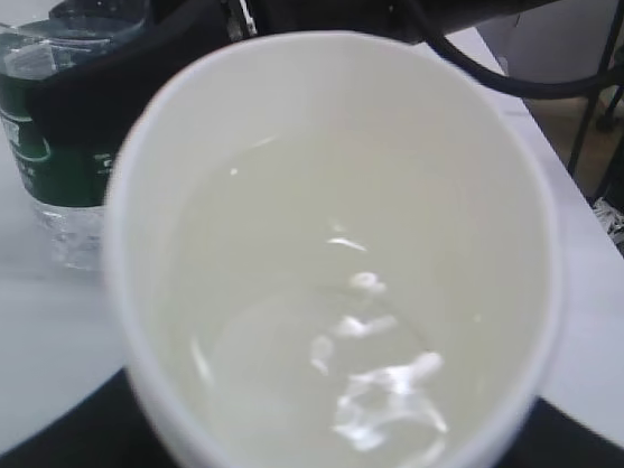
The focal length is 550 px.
Along the camera's viewing axis, pixel (37, 263) is 22.2 centimeters out.
When pixel (613, 289) and pixel (590, 15) are compared by camera distance, the farther is pixel (590, 15).
The direct distance between pixel (587, 412) and pixel (37, 263) works out to 21.5 centimeters.
Along the camera's viewing axis, pixel (11, 374) is 18.6 centimeters out.
The Euclidean distance from pixel (603, 340) to pixel (583, 391) measures 3.0 centimeters.
Relative to the camera, pixel (583, 391) sits at a depth of 20.7 centimeters.
The Euclidean distance from pixel (590, 15) to pixel (11, 374) measures 160.0 centimeters.
Pixel (587, 412) appears at a camera distance of 20.1 centimeters.
